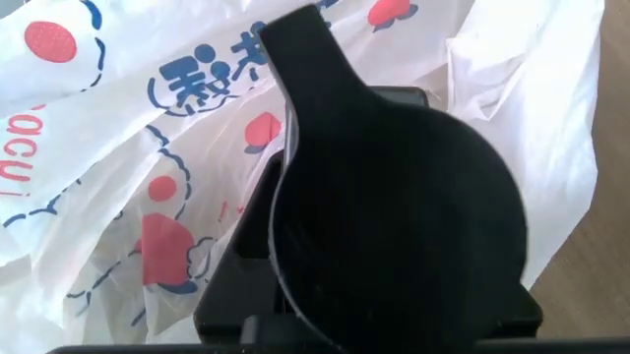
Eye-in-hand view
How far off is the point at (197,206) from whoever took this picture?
8.1 inches
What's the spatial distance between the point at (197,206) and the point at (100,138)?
2.6 inches
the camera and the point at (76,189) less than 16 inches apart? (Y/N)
Y
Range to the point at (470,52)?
6.1 inches
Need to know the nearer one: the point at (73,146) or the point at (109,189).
the point at (73,146)
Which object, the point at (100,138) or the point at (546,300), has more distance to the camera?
the point at (546,300)
